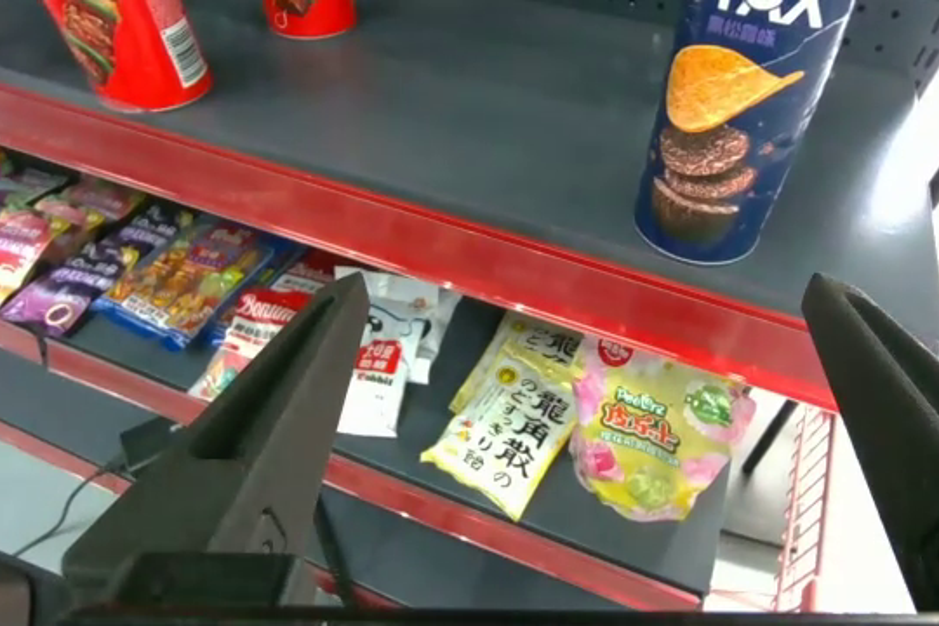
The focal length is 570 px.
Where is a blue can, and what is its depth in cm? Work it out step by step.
Location: (736, 122)
Endpoints: (665, 97), (798, 141)
Span in the image = sqrt((798 - 665)^2 + (141 - 97)^2) = 140 px
Physical span: about 5.7 cm
Depth = focal length * physical span / span in the image = 570 * 5.7 / 140 = 23.2 cm
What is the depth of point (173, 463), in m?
0.074
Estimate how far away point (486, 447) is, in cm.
64.1
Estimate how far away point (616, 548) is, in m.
0.600
